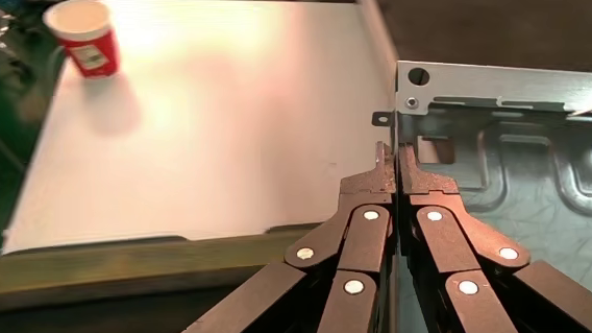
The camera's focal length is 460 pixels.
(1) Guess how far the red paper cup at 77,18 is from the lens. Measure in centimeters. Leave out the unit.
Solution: 68.3
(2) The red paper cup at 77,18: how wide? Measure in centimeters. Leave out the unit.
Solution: 8.0
